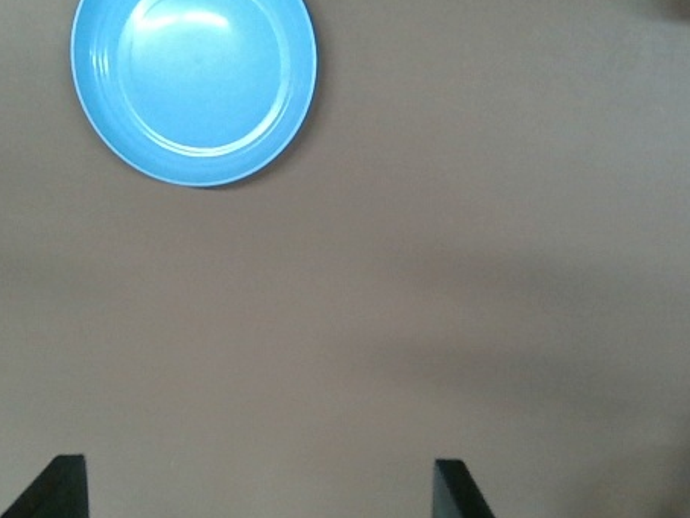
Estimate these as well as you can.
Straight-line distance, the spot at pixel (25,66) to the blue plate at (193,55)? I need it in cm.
14.8
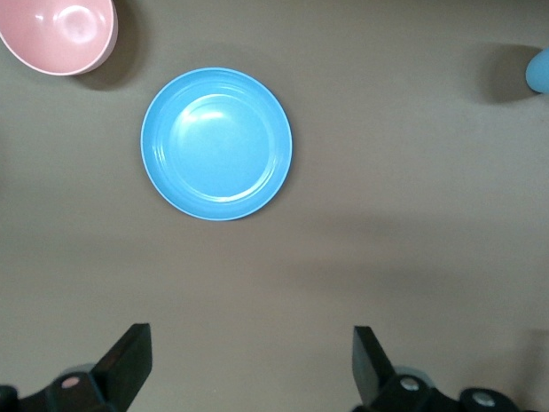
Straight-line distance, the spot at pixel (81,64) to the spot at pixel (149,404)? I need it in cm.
51.6
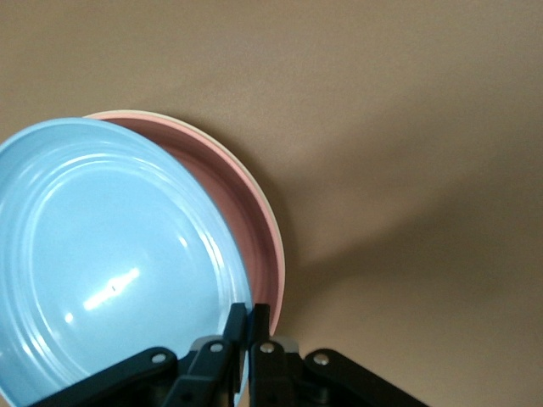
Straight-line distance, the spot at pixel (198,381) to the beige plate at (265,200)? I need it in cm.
11.9
